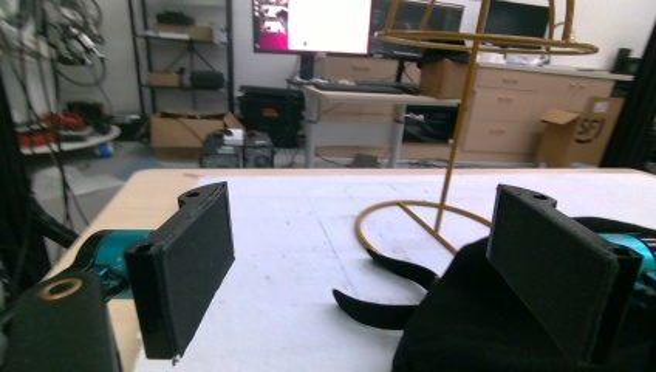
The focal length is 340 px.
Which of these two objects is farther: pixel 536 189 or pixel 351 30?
pixel 351 30

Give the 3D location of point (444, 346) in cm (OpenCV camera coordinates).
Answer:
(5.3, 7.3, 15.2)

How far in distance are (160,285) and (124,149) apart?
2937mm

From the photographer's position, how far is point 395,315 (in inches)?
8.26

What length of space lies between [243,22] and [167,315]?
10.417ft

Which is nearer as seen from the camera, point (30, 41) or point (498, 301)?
point (498, 301)

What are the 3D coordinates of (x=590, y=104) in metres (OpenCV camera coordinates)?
(1.986, -0.614, 2.525)

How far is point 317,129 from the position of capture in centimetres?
195.4

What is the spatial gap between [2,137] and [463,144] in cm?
292.4

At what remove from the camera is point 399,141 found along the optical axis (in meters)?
2.123

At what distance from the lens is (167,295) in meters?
0.065

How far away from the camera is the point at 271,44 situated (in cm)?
162.3

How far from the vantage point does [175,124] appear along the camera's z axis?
2.317 meters

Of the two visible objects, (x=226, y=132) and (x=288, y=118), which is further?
(x=288, y=118)

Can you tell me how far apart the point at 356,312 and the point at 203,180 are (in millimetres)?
303

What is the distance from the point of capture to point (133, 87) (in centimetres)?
277.2

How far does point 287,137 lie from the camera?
9.312ft

